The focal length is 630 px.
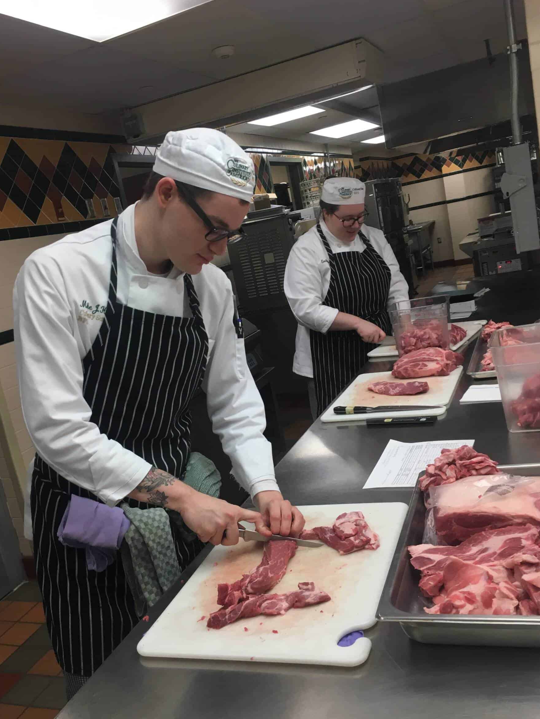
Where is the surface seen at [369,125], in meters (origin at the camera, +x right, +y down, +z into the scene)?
(1.27, -3.00, 8.07)

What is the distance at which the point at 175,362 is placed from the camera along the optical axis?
1.72 meters

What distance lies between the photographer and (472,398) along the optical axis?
2154 millimetres

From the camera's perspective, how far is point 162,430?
178cm

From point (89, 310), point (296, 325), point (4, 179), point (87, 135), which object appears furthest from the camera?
point (296, 325)

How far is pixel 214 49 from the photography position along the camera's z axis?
3917mm

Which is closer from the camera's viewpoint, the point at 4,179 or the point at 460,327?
the point at 460,327

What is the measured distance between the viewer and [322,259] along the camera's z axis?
11.6ft

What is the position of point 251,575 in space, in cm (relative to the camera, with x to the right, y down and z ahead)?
(-4, 44, 126)

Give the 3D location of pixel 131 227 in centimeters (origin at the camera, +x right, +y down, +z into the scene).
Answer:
(-37, -36, 170)

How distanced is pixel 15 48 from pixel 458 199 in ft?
42.7

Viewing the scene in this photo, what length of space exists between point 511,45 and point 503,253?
2.04 meters

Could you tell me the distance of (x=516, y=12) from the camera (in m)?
4.53

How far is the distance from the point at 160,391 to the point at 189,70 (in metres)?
3.27

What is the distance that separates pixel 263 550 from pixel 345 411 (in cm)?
93

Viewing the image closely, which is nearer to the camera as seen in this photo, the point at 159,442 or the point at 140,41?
the point at 159,442

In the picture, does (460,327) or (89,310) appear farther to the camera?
(460,327)

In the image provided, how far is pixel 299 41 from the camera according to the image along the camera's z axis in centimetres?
416

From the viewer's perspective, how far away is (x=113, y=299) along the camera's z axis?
163 cm

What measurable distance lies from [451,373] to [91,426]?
153cm

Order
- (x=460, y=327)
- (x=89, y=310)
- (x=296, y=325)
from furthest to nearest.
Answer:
1. (x=296, y=325)
2. (x=460, y=327)
3. (x=89, y=310)

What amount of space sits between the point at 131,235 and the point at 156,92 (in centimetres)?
339

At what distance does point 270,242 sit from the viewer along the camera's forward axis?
17.5 ft
